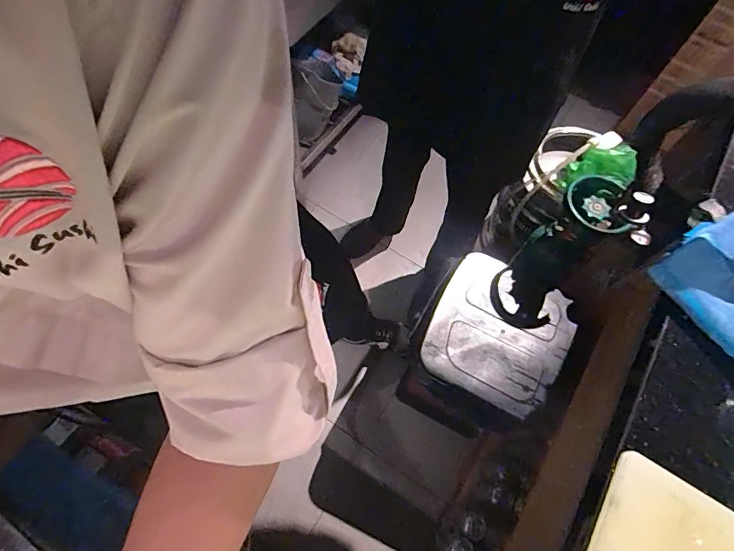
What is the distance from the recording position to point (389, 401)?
48.80 inches

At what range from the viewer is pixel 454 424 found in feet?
3.863

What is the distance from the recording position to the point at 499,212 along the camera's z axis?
1.143m

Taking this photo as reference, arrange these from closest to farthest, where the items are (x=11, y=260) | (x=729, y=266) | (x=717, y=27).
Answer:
1. (x=11, y=260)
2. (x=729, y=266)
3. (x=717, y=27)

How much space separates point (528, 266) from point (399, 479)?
0.664m

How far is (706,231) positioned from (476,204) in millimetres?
583

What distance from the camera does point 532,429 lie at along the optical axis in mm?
1099

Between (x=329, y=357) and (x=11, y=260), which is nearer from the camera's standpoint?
(x=11, y=260)

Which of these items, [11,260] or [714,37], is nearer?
[11,260]

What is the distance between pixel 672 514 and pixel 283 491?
0.927 meters

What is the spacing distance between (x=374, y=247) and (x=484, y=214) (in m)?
0.432

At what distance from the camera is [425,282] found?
1.357 m

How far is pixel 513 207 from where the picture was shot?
1088mm

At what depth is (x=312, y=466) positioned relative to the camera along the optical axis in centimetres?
119.1

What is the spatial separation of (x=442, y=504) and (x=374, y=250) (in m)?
0.787

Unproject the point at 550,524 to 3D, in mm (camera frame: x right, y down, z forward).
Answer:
(429, 581, 1004)

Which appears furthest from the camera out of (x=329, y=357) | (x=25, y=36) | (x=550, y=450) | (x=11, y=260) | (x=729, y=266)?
(x=550, y=450)

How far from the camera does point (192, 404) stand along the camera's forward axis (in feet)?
0.728

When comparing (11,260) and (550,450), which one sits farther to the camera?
(550,450)

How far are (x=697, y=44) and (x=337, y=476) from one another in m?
1.652

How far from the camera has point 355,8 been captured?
924 mm

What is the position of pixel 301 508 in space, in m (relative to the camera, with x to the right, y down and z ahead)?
(-0.173, 0.611, 1.134)

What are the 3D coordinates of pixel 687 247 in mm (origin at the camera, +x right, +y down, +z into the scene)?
(442, -39, 594)
